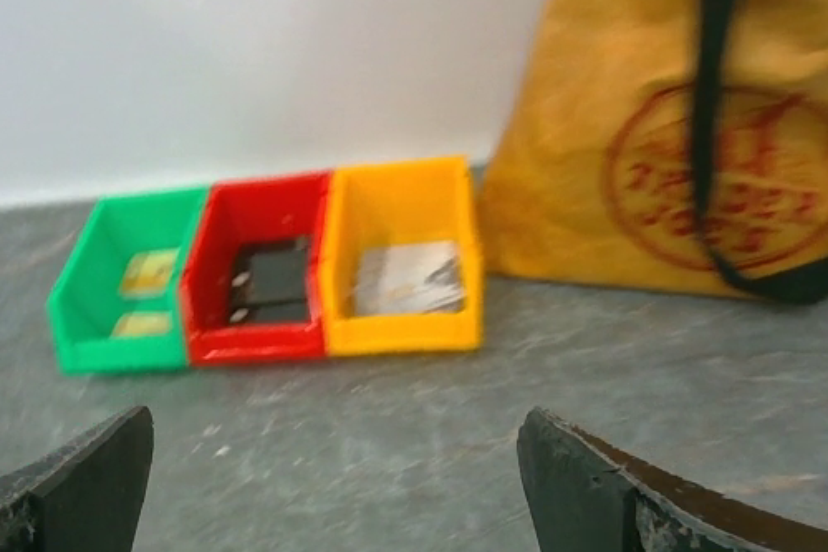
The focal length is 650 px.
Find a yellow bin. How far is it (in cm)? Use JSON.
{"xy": [413, 201], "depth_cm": 59.9}
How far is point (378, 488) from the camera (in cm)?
46.9
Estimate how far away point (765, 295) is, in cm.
48.2
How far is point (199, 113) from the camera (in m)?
0.72
